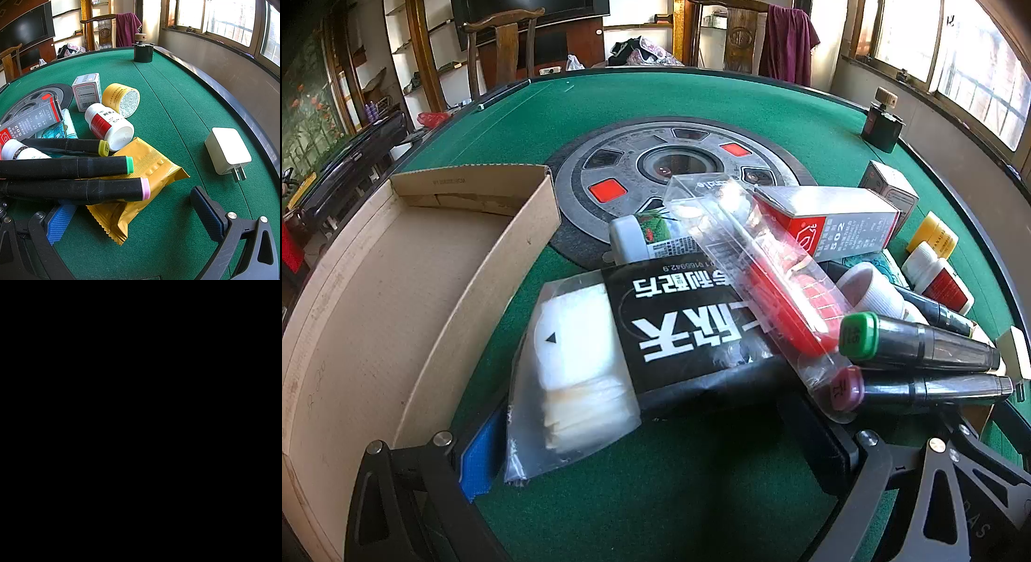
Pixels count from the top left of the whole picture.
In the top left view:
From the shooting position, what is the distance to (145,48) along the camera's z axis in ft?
1.051

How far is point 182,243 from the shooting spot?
0.093 metres

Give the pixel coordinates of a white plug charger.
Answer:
(228,151)

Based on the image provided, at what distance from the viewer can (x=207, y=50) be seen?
89.2cm

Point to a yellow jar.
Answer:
(122, 100)

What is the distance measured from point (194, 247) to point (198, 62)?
143.1 cm

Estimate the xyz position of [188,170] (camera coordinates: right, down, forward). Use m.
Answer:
(0.057, 0.035, 0.144)

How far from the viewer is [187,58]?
47.54 inches

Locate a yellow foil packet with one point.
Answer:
[161,169]

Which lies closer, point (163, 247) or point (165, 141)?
point (163, 247)

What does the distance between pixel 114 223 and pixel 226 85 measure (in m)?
1.168

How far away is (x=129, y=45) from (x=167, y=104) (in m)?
1.032

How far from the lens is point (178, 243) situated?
0.093 m

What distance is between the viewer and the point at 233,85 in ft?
2.538

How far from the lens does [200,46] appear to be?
0.941 m

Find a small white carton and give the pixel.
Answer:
[87,91]

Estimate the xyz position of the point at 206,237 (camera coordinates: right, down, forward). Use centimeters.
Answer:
(6.9, 9.6, 9.4)

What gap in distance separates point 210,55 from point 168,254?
1.328m

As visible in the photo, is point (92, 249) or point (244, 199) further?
point (244, 199)

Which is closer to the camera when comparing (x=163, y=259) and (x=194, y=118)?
(x=163, y=259)

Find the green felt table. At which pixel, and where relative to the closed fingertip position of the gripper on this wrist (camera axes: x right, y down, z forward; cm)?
(180, 107), offset (7.4, -10.2, 9.3)

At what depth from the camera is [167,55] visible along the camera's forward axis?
414mm

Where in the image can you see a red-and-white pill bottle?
[109,127]
